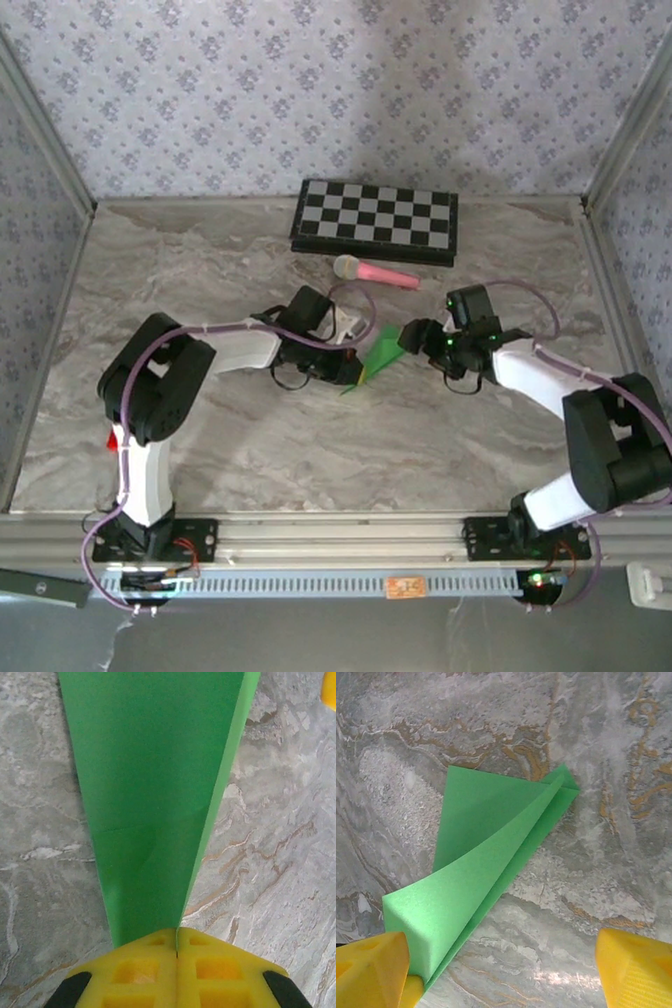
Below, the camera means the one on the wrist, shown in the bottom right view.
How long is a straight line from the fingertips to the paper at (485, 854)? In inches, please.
The paper at (485, 854) is 1.9 in away.
